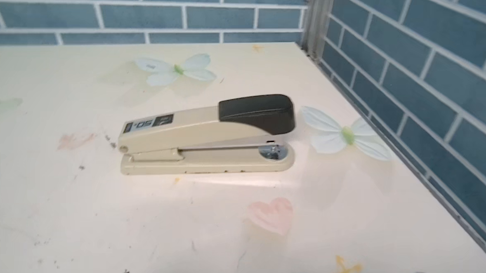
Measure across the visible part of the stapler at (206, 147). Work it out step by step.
Physical span ≈ 5.3 cm
Opposite edges: (205, 107), (207, 172)
Span in pixels = √((207 − 205)² + (172 − 107)²) = 65 px
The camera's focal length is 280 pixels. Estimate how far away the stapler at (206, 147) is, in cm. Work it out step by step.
Distance from the camera = focal length × physical span / span in pixels = 280 × 5.3 / 65 = 22.8 cm
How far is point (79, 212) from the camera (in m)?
0.205
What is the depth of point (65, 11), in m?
0.403
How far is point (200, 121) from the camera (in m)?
0.224
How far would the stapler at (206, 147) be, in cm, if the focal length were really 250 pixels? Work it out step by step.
Distance from the camera = focal length × physical span / span in pixels = 250 × 5.3 / 65 = 20.4 cm
